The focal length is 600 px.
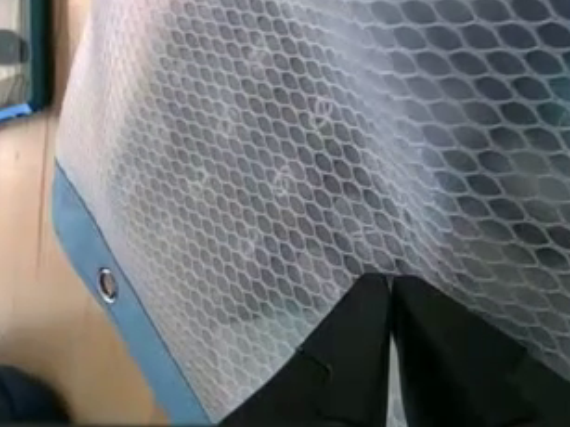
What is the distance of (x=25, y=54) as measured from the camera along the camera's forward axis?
0.269 meters

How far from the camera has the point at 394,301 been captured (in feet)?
0.301

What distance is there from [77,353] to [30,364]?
0.129 feet

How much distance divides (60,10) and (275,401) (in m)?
0.242

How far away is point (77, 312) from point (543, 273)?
0.197 meters

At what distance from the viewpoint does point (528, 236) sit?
0.360 feet

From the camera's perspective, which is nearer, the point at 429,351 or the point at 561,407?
the point at 561,407

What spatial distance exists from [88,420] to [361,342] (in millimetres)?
207

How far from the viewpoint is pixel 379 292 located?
9.2cm

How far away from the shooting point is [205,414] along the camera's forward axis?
0.585ft

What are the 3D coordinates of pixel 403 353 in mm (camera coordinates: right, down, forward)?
(18, 22, 92)

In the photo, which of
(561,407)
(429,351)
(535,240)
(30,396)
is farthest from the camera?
(30,396)

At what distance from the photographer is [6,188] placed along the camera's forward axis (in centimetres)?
29.3

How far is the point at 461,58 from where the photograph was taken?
111 millimetres

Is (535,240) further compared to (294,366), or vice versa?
(535,240)

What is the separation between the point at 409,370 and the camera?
90mm

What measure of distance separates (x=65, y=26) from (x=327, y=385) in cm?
23.5

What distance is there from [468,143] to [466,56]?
0.054 feet

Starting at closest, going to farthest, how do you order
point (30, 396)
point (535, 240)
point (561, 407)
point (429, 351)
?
point (561, 407) < point (429, 351) < point (535, 240) < point (30, 396)

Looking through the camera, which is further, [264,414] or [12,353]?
[12,353]

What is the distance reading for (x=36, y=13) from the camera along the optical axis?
26.5 cm

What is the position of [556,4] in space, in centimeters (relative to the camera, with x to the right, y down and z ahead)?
(4.7, -3.6, 9.9)

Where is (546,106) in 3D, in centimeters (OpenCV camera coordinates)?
(4.7, -1.9, 10.3)
